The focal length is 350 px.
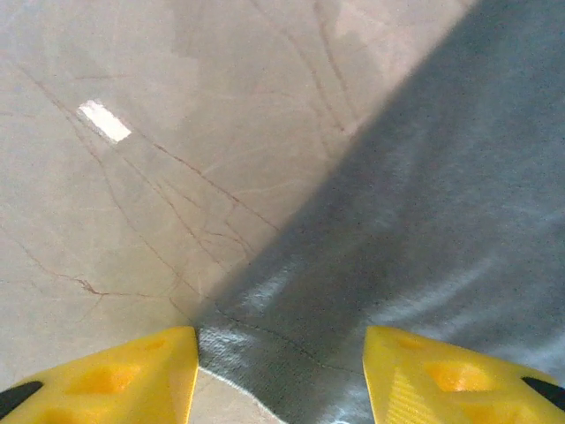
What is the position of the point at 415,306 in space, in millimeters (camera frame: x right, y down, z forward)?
(38, 26, 96)

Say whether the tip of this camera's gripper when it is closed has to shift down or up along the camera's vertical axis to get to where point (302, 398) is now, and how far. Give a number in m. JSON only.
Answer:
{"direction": "down", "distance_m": 0.024}

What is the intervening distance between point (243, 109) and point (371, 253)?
0.047 metres

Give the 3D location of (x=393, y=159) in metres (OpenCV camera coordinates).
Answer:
(0.026, -0.012, 0.077)

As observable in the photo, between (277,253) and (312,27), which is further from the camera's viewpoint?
(277,253)

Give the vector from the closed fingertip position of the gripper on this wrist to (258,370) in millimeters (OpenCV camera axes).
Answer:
(-7, 12, 11)

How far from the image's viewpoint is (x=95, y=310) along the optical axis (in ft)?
0.297

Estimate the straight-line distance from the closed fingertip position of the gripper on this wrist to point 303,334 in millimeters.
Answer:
9

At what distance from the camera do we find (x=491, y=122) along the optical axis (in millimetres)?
75

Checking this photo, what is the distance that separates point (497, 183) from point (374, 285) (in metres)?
0.039

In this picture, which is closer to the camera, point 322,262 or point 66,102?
point 66,102

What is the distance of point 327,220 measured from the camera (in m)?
0.083

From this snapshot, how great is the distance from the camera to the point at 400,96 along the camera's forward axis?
0.071 m

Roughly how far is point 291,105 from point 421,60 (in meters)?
0.027

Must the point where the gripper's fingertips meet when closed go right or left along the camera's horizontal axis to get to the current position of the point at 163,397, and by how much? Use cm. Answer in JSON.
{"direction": "left", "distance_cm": 2.3}

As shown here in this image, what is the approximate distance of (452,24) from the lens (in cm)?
6.6

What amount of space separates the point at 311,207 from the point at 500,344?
0.077 m

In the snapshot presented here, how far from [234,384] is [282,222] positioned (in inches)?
2.25

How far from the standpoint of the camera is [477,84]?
7.1 centimetres

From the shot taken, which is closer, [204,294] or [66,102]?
[66,102]

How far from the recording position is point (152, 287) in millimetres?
88

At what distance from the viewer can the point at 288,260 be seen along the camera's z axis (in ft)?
0.286

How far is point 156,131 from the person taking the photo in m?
0.071

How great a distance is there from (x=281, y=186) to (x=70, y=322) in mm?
68

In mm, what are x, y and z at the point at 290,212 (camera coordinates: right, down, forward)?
(3, 0, 81)
